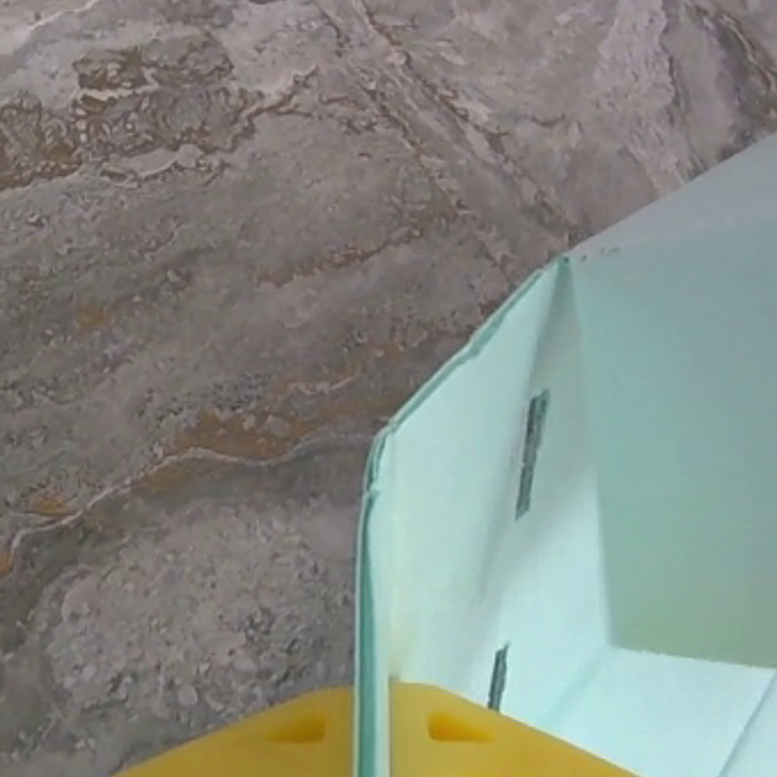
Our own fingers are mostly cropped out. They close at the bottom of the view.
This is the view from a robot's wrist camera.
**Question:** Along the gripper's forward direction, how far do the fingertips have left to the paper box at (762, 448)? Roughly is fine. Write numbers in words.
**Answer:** twenty-eight millimetres

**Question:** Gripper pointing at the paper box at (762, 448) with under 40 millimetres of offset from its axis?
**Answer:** no

